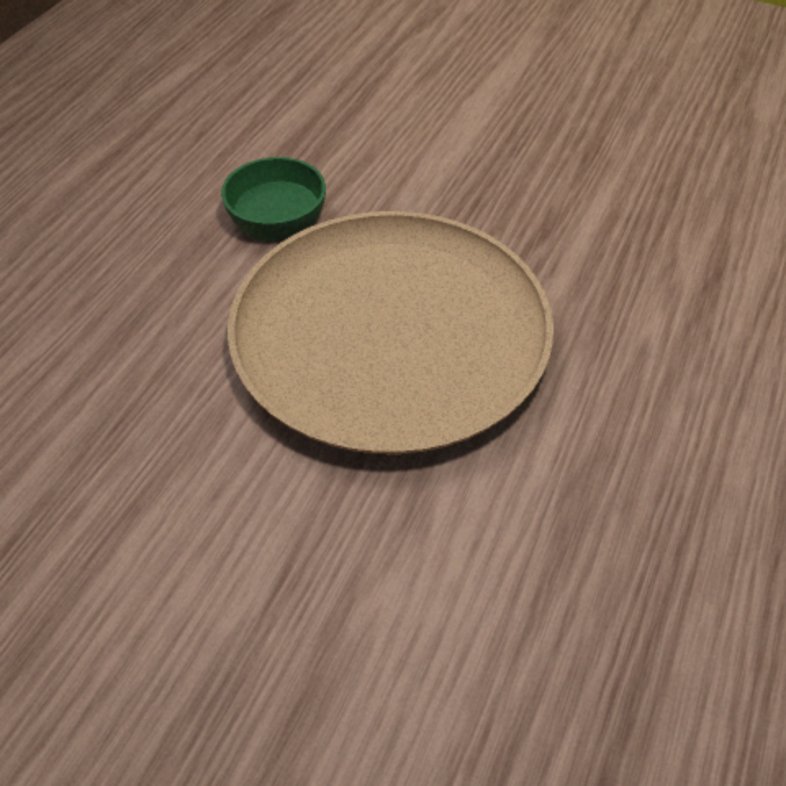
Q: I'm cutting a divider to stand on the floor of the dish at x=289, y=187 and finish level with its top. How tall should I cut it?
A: About 1.5 centimeters.
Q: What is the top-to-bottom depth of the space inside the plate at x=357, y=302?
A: About 1.2 centimeters.
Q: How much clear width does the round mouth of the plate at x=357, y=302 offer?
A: About 17.1 centimeters.
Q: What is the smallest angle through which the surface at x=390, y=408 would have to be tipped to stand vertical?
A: About 90°.
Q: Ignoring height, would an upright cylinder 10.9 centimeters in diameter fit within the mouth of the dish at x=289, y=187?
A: No.
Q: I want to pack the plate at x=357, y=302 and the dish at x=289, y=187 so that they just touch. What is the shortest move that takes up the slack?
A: About 0.8 centimeters.
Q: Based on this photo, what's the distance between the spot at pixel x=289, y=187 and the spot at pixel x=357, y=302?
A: About 11.4 centimeters.
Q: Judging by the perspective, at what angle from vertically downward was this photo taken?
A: About 38°.
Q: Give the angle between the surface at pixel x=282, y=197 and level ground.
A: About 0°.
